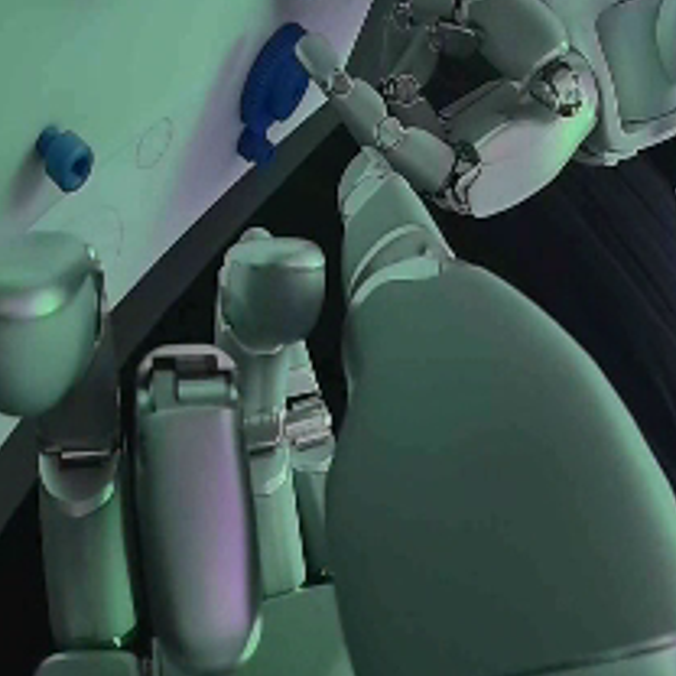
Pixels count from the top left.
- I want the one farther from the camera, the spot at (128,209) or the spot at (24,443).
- The spot at (24,443)
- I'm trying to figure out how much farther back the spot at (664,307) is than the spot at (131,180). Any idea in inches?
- 49.3 inches
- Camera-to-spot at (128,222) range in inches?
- 7.9 inches
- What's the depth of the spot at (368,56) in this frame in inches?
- 17.5 inches
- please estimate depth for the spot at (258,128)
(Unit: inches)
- 10.1 inches
